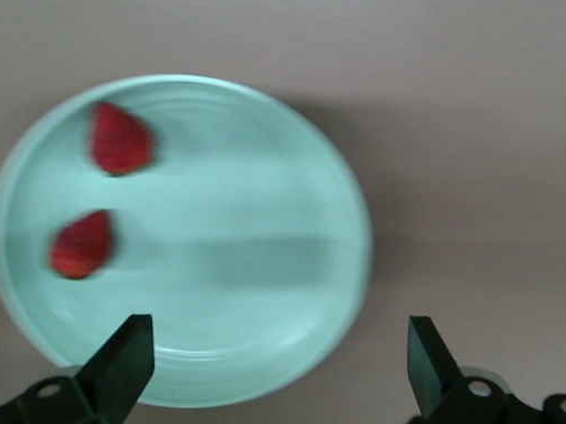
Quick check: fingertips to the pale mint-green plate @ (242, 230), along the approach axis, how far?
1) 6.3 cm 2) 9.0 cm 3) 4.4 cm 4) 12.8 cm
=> 2) 9.0 cm
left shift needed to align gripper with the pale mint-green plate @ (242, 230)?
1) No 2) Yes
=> 2) Yes
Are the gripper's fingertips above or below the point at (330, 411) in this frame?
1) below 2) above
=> 2) above
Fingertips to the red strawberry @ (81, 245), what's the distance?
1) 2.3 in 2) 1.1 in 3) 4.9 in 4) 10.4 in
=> 3) 4.9 in
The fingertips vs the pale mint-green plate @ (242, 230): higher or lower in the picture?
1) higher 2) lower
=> 2) lower
